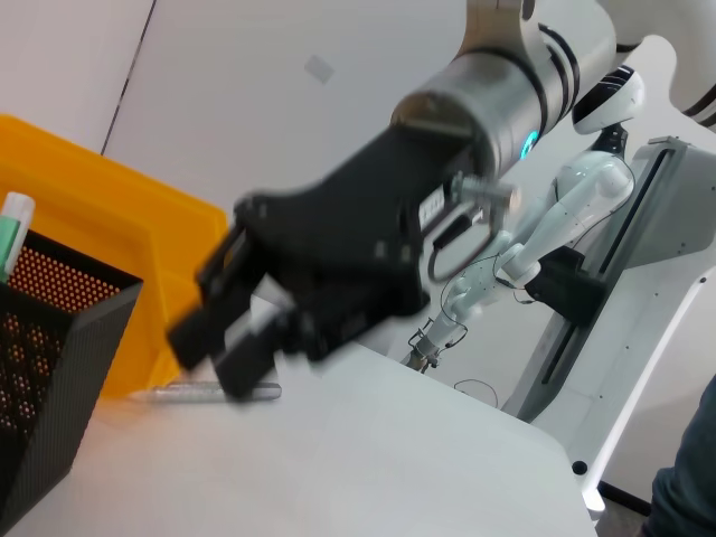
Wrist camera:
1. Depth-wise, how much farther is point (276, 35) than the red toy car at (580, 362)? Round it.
This photo doesn't show any red toy car.
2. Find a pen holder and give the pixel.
(56, 370)
